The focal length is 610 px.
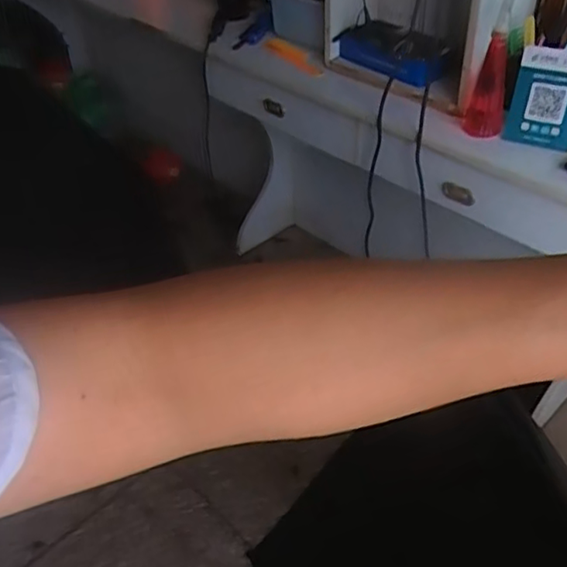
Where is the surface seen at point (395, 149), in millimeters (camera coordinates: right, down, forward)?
(232, -279, 1274)

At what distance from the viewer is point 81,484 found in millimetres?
248

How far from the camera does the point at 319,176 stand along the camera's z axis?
169.3 cm

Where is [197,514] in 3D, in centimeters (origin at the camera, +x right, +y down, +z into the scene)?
(-19.0, 51.3, 136.8)

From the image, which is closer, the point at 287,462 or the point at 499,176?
the point at 499,176

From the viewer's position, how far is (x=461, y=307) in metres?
0.223

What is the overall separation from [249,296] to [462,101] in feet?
3.619

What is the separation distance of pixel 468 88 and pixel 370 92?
0.230 m

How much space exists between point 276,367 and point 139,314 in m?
0.058

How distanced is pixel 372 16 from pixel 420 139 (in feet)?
1.232

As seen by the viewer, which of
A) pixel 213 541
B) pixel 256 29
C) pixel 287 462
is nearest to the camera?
pixel 213 541

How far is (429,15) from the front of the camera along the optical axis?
1.272m

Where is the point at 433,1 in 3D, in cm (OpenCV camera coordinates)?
(30.4, -57.2, 123.9)

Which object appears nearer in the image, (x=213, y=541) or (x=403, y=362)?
(x=403, y=362)

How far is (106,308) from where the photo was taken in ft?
0.801

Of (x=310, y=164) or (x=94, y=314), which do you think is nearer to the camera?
(x=94, y=314)

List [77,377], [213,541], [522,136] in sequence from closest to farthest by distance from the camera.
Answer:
[77,377] < [522,136] < [213,541]

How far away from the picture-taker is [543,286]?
21.9 cm

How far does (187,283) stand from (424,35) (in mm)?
1167

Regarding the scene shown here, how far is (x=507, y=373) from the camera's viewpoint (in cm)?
22.7

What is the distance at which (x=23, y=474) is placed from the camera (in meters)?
0.225

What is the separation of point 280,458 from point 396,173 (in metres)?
0.706

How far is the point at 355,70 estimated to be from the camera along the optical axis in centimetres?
131.5
